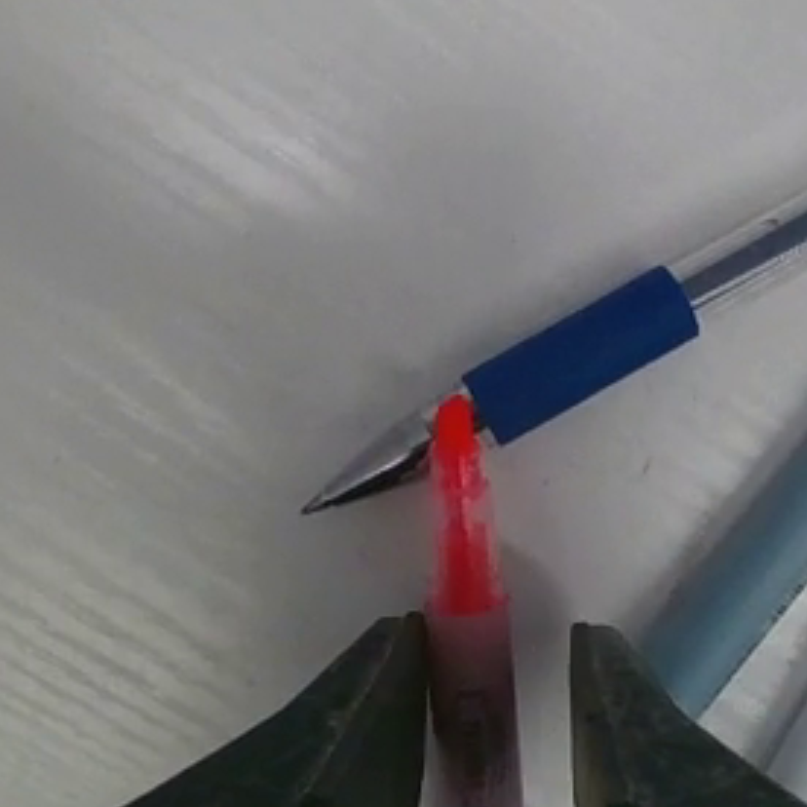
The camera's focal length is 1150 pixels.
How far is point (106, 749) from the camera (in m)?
0.15
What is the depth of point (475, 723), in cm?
15.0
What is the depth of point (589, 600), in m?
0.16
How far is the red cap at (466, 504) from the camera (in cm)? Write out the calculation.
True span ~ 2.7 cm
Opposite edges: (464, 396), (469, 612)
Span in pixels = sqrt((469 - 464)**2 + (612 - 396)**2) = 216 px
Depth = focal length * true span / span in pixels = 1150 * 2.7 / 216 = 14.4 cm
